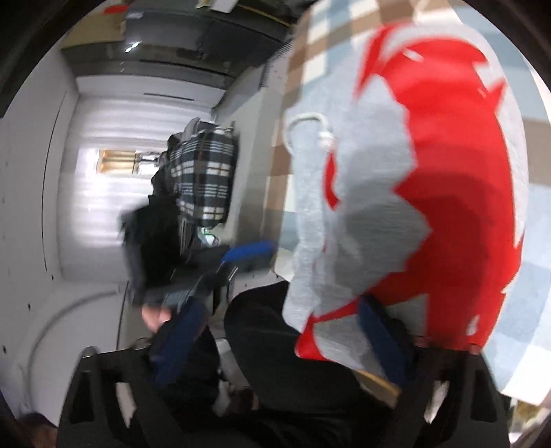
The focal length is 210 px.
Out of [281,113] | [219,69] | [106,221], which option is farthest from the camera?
[106,221]

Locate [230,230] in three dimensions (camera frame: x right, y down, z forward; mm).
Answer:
(-97, -15, 400)

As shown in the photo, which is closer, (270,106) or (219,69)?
(270,106)

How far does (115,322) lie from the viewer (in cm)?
200.4

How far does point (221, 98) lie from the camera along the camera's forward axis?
245.9 centimetres

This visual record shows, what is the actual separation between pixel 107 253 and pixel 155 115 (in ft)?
7.252

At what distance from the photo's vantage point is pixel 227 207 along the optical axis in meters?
0.411

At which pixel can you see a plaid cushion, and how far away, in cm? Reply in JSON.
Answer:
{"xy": [203, 179], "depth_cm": 37.3}

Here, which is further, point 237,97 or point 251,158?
point 237,97

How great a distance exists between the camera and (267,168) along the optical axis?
0.368 m

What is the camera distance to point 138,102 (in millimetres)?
2072

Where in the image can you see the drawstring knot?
[325, 137]

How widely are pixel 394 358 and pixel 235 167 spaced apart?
1.325ft

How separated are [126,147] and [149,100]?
2.498 feet

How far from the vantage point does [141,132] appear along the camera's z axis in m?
2.337

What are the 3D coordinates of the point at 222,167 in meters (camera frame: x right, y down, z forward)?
(-0.113, -0.137, 0.383)

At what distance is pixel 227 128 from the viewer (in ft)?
1.538

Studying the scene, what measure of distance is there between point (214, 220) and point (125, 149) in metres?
3.121

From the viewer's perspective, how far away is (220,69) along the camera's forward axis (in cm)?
182.2
